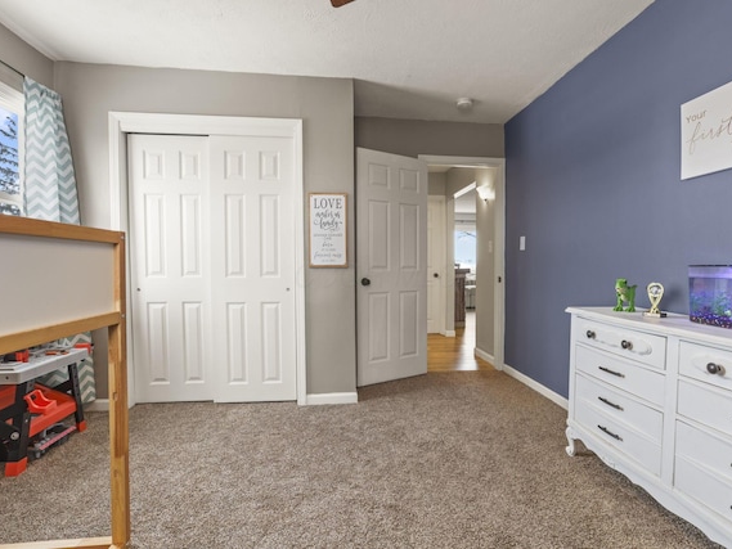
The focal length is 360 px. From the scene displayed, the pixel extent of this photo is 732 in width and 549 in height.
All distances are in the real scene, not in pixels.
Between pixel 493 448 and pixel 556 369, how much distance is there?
104cm

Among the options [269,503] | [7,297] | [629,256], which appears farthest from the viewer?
[629,256]

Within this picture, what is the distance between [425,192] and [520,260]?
3.57ft

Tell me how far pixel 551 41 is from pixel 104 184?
3151 millimetres

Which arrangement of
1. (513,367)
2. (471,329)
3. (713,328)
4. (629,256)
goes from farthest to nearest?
(471,329) > (513,367) > (629,256) > (713,328)

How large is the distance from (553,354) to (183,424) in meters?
2.71

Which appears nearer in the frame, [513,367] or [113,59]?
[113,59]

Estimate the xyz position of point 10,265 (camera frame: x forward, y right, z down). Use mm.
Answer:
(888, -842, -22)

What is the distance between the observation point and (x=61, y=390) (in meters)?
2.37

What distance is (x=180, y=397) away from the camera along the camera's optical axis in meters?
2.84

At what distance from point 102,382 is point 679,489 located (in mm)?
3423

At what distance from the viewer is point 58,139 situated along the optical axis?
2.48 meters

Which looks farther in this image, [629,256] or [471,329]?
[471,329]

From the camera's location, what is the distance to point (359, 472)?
6.06ft

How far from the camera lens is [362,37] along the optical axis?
7.28 ft

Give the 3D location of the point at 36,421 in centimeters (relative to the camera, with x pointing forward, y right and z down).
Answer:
(202, -178, 79)

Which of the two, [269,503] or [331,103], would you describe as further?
[331,103]

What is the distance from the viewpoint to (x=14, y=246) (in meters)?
0.90

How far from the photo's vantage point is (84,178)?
2638mm

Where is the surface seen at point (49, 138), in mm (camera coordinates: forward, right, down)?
(2413, -2043, -882)

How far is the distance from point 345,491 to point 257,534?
1.36 ft

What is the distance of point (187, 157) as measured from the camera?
9.04 ft

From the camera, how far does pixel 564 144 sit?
2.67m
